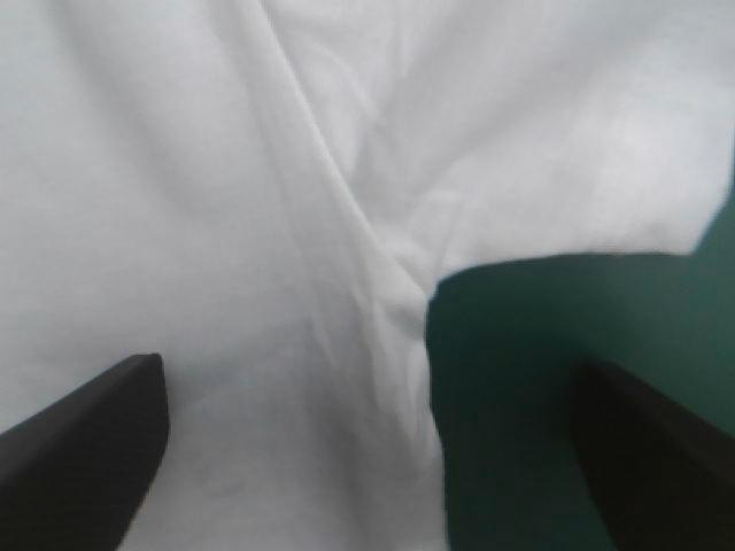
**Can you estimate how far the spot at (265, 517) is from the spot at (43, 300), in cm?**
7

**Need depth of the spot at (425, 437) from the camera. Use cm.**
13

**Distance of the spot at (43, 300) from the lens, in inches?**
5

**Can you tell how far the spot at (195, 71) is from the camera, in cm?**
11

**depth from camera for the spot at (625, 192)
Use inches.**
5

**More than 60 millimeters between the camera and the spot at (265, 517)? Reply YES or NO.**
YES

